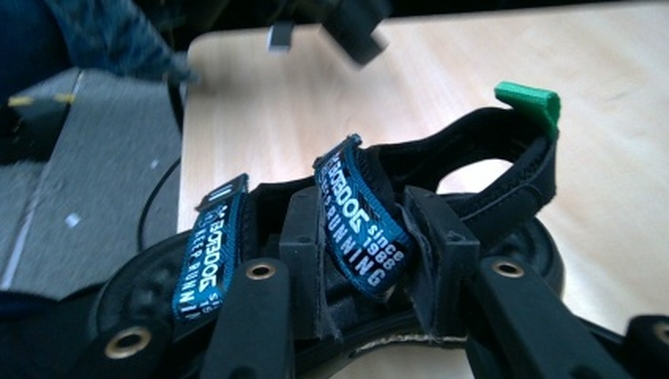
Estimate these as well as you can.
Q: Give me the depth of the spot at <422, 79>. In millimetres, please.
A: 319 mm
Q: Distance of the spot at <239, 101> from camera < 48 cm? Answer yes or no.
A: Yes
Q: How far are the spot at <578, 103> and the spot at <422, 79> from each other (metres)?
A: 0.138 m
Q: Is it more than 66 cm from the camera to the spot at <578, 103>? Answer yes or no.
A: No
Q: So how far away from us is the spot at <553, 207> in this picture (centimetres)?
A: 23.1 cm
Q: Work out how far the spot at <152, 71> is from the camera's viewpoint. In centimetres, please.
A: 27.0 cm
